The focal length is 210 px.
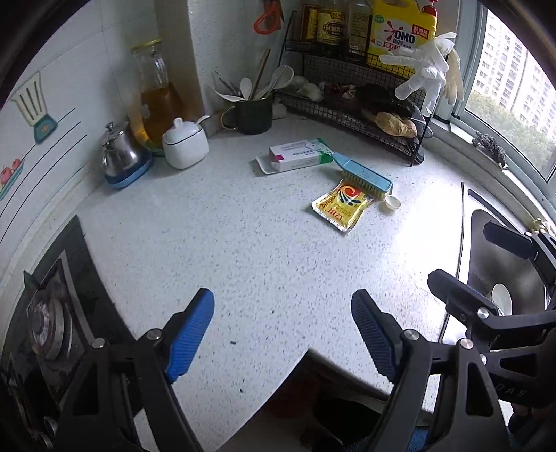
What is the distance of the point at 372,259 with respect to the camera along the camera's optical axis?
0.830 ft

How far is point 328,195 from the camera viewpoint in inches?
12.09

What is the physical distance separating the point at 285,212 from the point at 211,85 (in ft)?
1.050

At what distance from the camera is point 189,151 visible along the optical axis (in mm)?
331

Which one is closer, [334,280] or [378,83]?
[334,280]

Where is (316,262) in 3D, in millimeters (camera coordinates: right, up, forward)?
(44, -36, 253)

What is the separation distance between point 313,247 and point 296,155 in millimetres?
164

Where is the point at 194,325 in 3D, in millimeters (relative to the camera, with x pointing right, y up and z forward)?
(-39, -42, 84)

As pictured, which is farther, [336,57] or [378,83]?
[378,83]

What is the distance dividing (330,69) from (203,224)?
50.9 cm

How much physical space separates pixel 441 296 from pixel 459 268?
242mm

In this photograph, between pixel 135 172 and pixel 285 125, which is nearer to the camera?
pixel 135 172

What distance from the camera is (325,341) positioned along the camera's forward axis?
199mm

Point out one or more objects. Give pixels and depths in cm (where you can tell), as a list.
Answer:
- speckled countertop [243, 243]: 26.9 cm
- small white cap [392, 203]: 30.3 cm
- gas stove [52, 313]
- blue scrub brush [363, 175]: 31.0 cm
- steel sink [504, 271]
- yellow foil sachet [342, 206]: 29.8 cm

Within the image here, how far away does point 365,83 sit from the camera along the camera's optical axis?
0.406 meters

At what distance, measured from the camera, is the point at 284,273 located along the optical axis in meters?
0.246

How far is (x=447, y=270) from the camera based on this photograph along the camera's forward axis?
0.778 ft

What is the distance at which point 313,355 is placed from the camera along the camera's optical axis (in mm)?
193
